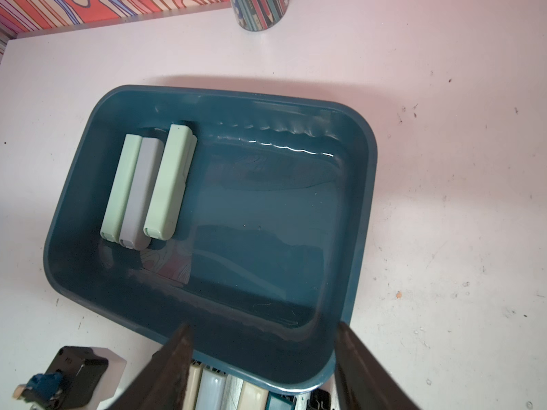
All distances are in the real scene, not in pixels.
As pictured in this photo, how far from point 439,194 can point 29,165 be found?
2.084 feet

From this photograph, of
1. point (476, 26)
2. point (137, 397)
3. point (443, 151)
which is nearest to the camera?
point (137, 397)

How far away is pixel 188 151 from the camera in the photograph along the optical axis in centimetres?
31.3

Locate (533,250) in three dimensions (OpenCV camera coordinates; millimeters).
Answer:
(252, 41, 231)

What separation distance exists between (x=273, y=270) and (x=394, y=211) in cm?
15.1

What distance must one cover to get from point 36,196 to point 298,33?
49.3cm

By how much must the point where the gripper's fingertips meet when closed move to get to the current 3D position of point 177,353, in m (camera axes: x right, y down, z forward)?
(-0.031, -0.002, -0.016)

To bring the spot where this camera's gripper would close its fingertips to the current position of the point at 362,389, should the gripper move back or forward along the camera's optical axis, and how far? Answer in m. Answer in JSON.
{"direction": "back", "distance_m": 0.023}

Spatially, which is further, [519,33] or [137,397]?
[519,33]

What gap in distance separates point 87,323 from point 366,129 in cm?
42.1

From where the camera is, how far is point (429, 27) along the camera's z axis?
29.5 centimetres

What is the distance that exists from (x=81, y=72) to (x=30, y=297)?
37.1 centimetres

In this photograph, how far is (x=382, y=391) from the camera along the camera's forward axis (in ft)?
0.21

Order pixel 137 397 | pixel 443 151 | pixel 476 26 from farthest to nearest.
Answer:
1. pixel 476 26
2. pixel 443 151
3. pixel 137 397

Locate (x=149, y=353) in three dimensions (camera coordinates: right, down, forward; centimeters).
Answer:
(-15.8, 17.5, 28.6)

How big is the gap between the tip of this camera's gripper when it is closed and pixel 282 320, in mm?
182

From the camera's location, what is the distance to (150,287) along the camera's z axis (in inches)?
11.63

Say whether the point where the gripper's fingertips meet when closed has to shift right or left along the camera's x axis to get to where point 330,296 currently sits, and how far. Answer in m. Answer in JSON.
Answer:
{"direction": "right", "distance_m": 0.064}

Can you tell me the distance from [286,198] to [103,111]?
265 mm

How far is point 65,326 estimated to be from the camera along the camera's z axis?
319mm

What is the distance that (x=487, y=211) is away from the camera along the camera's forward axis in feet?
0.80

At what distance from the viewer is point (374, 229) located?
0.26m

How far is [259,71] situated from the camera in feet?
1.09

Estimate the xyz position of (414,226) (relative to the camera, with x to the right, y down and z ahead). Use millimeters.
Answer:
(152, 22, 255)

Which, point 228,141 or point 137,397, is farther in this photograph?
point 228,141

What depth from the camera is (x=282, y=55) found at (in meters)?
0.33
